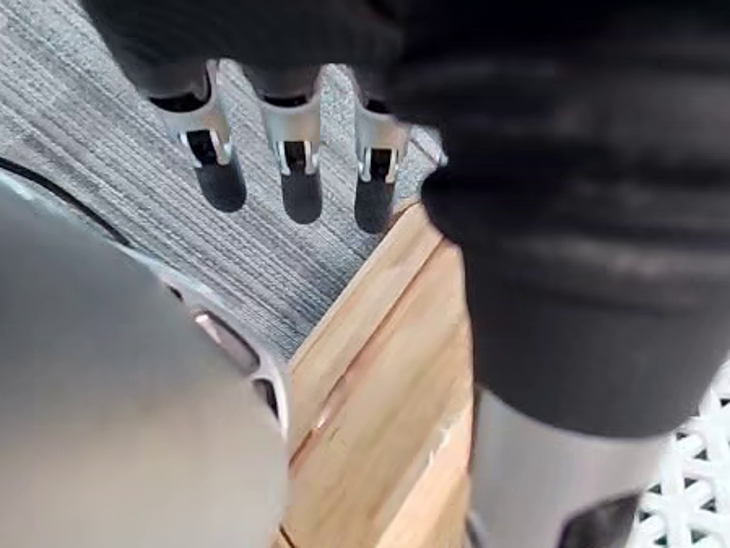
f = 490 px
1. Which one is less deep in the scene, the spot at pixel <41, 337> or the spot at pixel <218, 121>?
spot at pixel <41, 337>
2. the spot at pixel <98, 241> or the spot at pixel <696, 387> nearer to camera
spot at pixel <696, 387>
